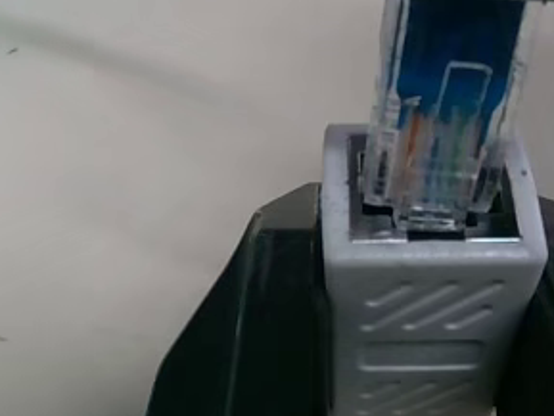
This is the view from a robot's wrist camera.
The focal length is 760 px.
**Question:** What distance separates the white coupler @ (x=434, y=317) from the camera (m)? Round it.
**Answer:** ~0.07 m

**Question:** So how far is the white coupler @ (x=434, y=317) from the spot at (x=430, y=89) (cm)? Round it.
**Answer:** ~2 cm

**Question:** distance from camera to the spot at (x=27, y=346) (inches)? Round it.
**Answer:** ~4 in

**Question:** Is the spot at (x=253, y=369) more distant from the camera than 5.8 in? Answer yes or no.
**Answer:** no

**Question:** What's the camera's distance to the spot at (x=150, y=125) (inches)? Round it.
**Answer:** ~6 in

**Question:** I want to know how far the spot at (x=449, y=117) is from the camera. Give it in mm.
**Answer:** ~64 mm

